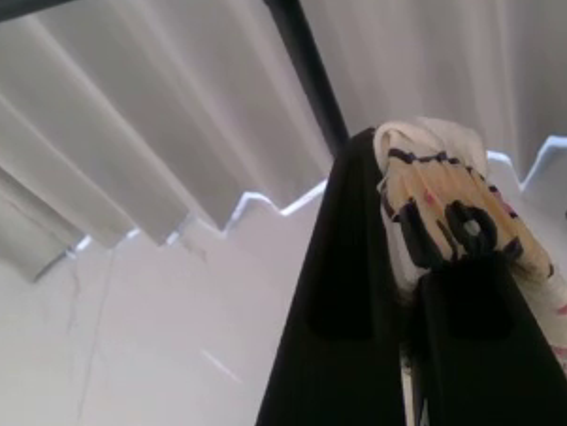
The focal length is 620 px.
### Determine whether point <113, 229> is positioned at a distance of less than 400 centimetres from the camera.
yes

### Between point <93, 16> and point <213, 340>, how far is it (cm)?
77.9 centimetres

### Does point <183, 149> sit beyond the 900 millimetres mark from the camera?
yes

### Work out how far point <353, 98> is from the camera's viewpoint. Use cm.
129.6 centimetres

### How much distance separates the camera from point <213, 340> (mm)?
1482 millimetres

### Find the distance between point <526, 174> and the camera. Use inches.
55.6 inches

